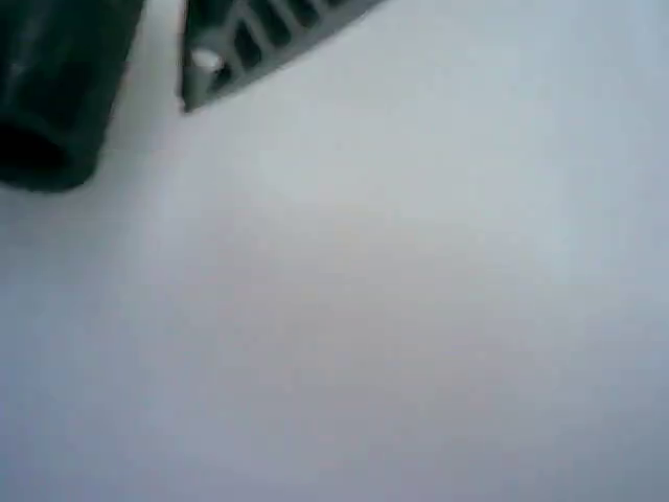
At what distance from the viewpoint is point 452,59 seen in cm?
13.5

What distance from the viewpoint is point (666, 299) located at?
0.16 meters

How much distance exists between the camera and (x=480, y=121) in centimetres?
14.1

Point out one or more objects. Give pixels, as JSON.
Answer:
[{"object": "dark sleeve", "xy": [51, 94]}]

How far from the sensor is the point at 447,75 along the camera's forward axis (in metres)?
0.14

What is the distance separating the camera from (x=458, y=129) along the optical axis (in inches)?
5.59
